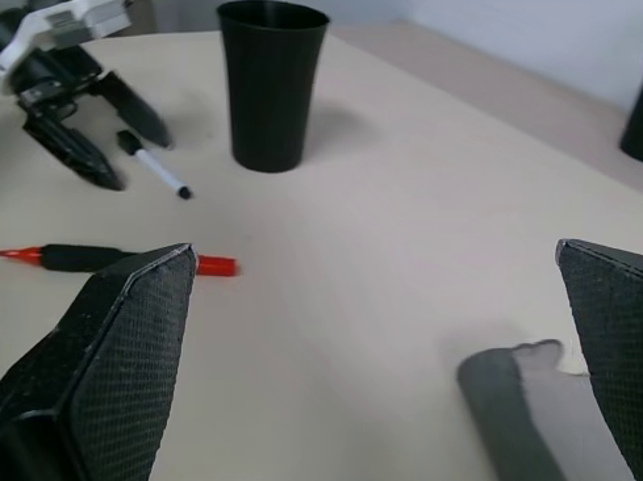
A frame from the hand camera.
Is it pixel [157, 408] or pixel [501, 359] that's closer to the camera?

pixel [157, 408]

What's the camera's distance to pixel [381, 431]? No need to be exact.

9 inches

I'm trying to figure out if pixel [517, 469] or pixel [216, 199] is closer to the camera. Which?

pixel [517, 469]

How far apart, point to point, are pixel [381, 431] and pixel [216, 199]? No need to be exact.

8 inches

